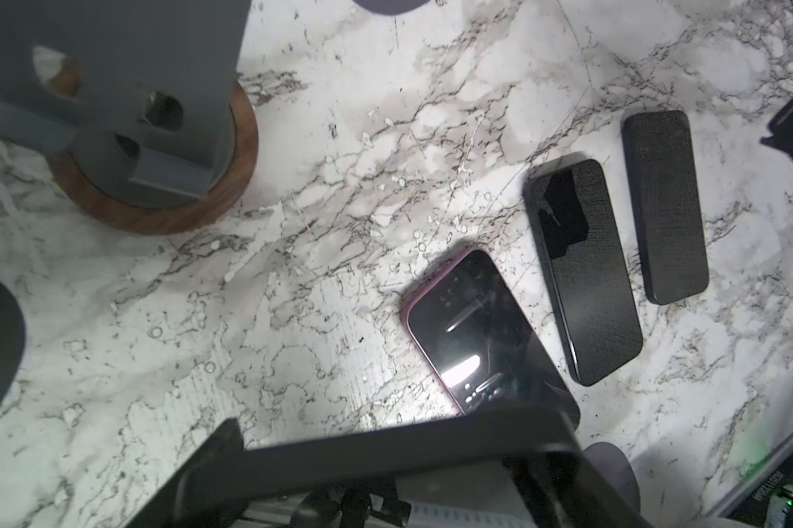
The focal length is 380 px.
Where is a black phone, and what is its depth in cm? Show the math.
Pixel: (567, 197)
Endpoints: (559, 170), (611, 372)
Apparent size = √((611 - 559)² + (372 - 170)²) = 209 px
Real size ≈ 14.3 cm
Distance = focal length × real size / apparent size = 380 × 14.3 / 209 = 26.0 cm
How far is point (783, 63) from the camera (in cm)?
39.5
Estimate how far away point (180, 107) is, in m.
0.125
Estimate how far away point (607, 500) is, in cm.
6.8
